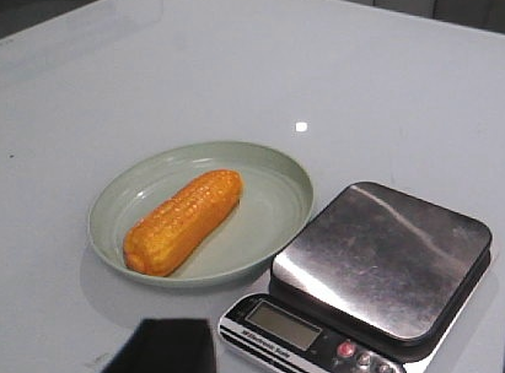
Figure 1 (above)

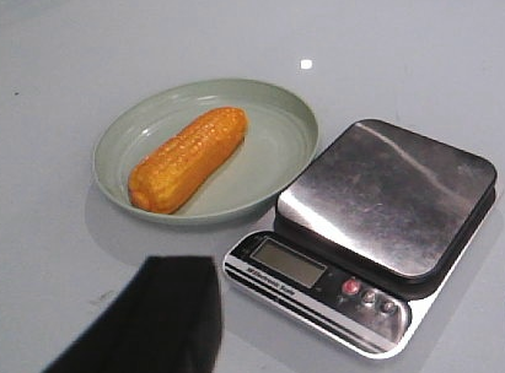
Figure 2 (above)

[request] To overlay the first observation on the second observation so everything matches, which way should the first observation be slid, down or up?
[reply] up
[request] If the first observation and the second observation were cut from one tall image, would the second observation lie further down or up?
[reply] down
